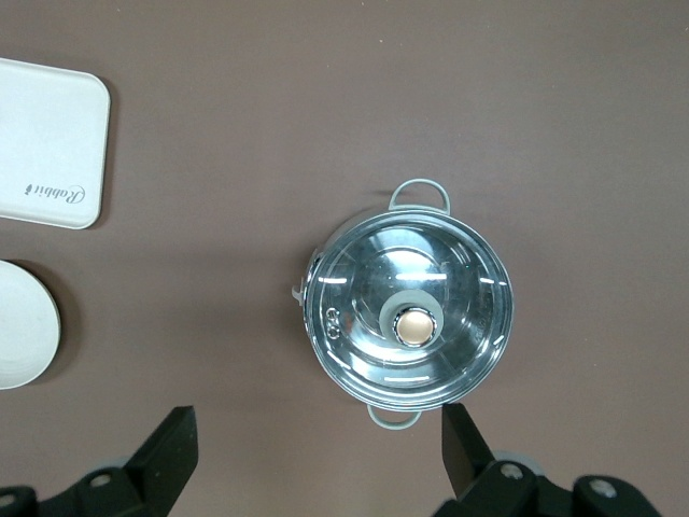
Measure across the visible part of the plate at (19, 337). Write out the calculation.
Physical size ≈ 16.4 cm
Edges: (30, 274), (30, 381)
Size in the image = 381 - 274 = 107 px
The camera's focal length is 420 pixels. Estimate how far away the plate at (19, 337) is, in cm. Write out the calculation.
Distance = focal length * physical size / size in the image = 420 * 16.4 / 107 = 64.4 cm
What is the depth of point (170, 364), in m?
0.635
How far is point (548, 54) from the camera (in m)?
0.567
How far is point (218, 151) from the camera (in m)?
0.592
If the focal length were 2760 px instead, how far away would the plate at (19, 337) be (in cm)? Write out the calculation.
Distance = focal length * physical size / size in the image = 2760 * 16.4 / 107 = 423.0 cm
